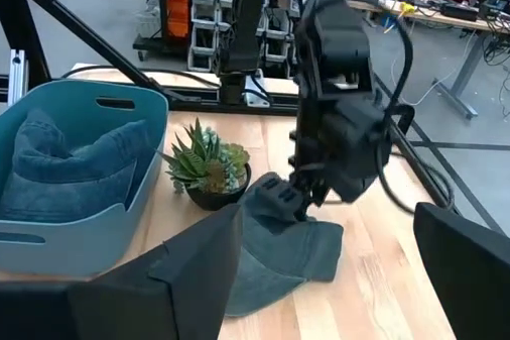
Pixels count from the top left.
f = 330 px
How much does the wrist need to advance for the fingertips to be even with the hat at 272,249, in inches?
roughly 9.9 inches
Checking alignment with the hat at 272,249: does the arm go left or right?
left
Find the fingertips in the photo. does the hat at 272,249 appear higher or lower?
lower
